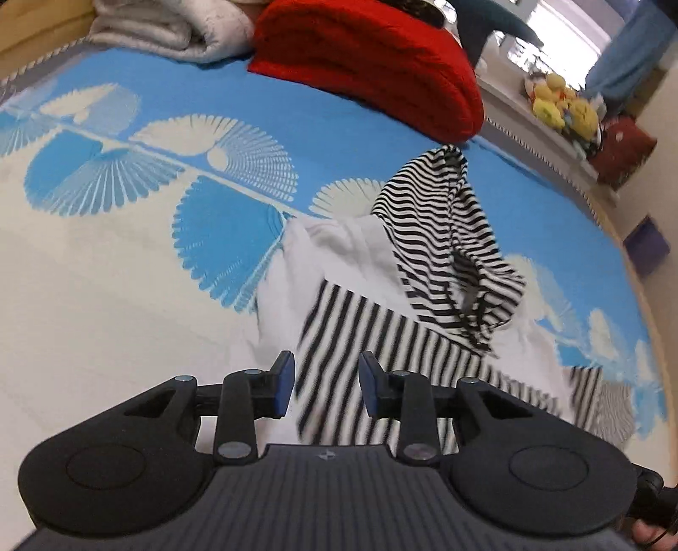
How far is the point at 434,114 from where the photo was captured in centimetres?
64.3

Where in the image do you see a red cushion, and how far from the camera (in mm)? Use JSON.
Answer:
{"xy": [368, 63], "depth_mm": 574}

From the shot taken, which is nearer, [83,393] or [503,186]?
[83,393]

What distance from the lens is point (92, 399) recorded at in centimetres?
20.1

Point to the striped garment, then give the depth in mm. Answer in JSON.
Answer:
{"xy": [445, 263], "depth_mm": 423}

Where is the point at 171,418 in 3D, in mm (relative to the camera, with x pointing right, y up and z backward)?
(-40, -34, -67)

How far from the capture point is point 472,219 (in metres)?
0.513

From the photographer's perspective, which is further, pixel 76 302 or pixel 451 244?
pixel 451 244

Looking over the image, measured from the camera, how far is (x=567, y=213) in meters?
0.819

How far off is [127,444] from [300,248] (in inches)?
11.18

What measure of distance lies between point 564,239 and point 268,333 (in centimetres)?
82.0

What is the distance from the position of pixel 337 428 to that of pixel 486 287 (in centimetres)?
24.9

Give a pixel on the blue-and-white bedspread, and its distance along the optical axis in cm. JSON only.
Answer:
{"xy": [126, 263], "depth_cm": 28.3}

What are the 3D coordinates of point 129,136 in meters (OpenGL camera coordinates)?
(-0.320, 0.231, -0.384)

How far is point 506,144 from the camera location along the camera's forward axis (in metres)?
0.918

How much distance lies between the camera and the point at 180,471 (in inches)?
1.94

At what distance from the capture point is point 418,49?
1.669 ft

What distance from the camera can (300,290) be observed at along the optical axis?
31.0 cm

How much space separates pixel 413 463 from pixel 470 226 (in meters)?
0.527

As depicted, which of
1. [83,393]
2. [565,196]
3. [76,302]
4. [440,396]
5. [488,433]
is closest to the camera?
[488,433]
